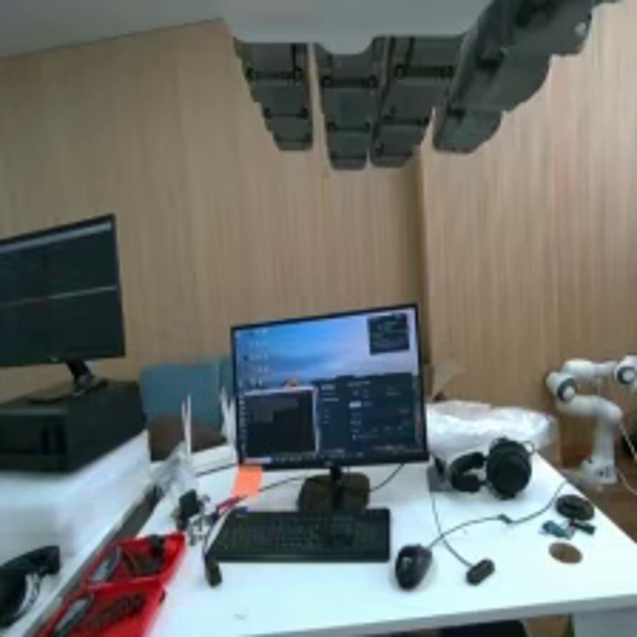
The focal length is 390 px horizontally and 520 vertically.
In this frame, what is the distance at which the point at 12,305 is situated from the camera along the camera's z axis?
126.9cm

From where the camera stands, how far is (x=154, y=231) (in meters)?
2.87

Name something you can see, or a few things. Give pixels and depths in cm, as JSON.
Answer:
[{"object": "desk", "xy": [467, 584], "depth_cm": 76.9}, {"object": "monitor", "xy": [331, 391], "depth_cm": 109.3}]

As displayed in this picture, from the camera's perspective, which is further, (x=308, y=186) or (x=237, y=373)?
(x=308, y=186)

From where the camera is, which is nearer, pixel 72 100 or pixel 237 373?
pixel 237 373

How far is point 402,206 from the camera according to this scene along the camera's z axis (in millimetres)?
2777

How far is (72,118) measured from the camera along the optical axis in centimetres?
284.5

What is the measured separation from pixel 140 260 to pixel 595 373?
3.14 meters

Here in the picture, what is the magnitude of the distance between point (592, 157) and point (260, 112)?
89.24 inches

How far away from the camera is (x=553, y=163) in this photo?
8.297 feet

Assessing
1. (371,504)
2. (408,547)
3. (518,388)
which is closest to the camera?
(408,547)

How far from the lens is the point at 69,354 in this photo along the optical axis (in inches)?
47.44

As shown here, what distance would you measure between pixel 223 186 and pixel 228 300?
2.050 ft

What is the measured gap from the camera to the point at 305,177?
2.80 m

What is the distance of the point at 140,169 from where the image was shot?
284.8cm

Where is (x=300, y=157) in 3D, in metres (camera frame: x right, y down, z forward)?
(-0.163, -0.862, 2.793)

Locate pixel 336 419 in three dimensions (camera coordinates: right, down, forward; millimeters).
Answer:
(40, 214, 1086)

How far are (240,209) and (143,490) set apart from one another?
6.023 ft
